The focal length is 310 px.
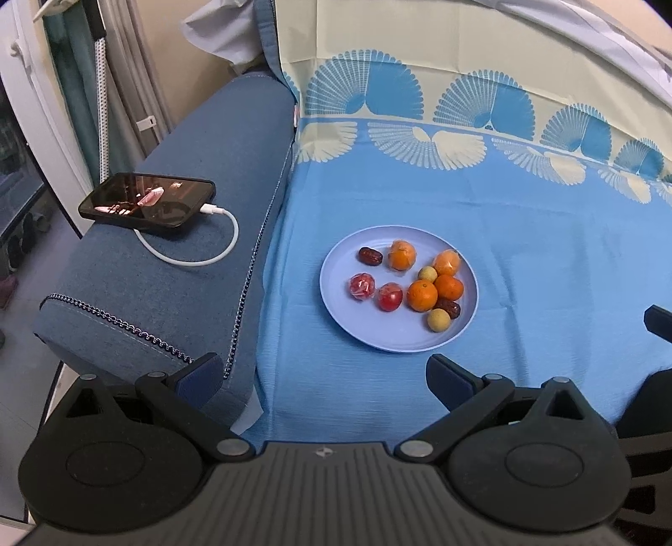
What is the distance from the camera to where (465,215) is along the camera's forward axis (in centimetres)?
48.5

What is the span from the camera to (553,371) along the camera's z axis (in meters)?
0.298

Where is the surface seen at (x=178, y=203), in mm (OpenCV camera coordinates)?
(-144, -74, 272)

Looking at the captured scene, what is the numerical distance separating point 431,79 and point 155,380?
0.738 metres

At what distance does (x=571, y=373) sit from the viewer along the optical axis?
0.956 ft

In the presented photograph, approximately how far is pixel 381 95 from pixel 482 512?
72.7 centimetres

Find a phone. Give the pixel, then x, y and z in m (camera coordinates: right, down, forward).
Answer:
[147,202], at (-0.183, -0.079, 0.272)

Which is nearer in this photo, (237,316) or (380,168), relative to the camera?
(237,316)

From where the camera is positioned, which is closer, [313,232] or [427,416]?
[427,416]

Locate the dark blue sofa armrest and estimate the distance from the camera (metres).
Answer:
[159,294], 0.238 metres

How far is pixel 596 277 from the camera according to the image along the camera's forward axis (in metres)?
0.376

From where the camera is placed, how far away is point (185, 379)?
3.92 inches

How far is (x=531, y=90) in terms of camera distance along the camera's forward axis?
1.740 feet

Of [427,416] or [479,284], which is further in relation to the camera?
[479,284]

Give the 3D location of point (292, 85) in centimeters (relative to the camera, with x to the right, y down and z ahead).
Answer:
(-7.7, -43.3, 59.5)

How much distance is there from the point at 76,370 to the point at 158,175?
9.52 inches

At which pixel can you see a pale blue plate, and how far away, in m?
(340, 307), 0.377 m

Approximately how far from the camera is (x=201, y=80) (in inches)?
30.76

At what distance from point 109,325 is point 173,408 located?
0.609ft

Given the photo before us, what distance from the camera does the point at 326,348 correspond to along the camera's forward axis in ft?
1.141

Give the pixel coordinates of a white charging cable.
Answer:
(201, 263)
